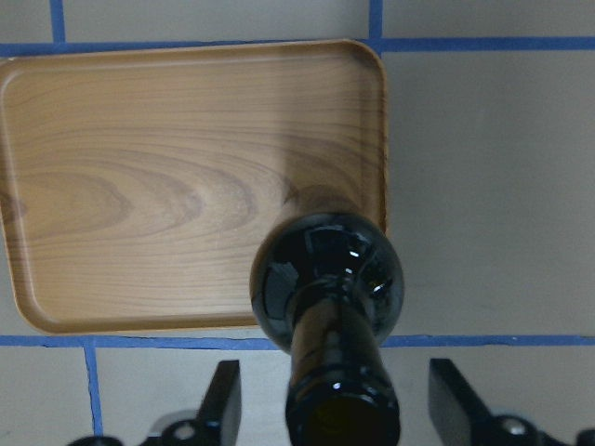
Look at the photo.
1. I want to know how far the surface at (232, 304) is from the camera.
365 millimetres
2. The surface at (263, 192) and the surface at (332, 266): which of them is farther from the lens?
the surface at (263, 192)
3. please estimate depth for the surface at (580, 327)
369 millimetres
